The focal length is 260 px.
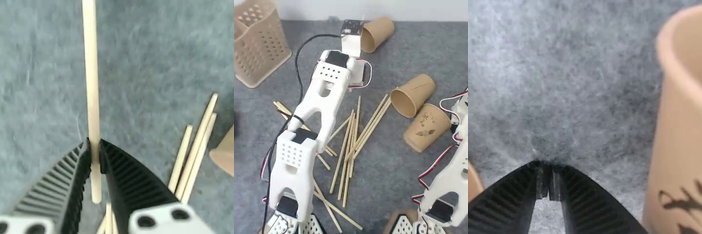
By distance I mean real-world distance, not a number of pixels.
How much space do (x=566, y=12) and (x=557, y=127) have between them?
72 mm

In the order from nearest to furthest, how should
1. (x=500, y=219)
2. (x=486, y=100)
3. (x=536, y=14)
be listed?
(x=500, y=219), (x=536, y=14), (x=486, y=100)

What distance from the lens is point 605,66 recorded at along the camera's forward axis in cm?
15.9

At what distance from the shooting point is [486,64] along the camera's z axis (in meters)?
0.152

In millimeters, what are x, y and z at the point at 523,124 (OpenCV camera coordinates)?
(-41, 5, 173)

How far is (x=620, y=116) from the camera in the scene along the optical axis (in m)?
0.174

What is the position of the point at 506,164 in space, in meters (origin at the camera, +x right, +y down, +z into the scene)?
(-0.057, 0.034, 0.189)

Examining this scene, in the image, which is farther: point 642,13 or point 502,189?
point 642,13

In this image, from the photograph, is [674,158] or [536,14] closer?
[674,158]

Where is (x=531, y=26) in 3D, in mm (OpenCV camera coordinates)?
(-29, -50, 144)

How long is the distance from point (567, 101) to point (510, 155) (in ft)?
0.193

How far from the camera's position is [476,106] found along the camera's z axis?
164 mm

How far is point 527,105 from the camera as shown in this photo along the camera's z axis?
0.545 ft

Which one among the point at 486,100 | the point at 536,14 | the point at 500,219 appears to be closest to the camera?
the point at 500,219

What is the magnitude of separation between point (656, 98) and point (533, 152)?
0.295ft

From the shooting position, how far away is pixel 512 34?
0.476ft

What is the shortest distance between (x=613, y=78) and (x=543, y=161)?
78 mm

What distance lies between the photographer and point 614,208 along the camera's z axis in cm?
10.2

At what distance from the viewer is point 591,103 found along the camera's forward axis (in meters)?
0.169

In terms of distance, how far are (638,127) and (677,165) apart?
0.082 meters

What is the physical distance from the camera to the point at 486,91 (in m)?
0.159

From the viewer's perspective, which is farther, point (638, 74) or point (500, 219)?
point (638, 74)

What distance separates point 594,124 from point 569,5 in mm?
75
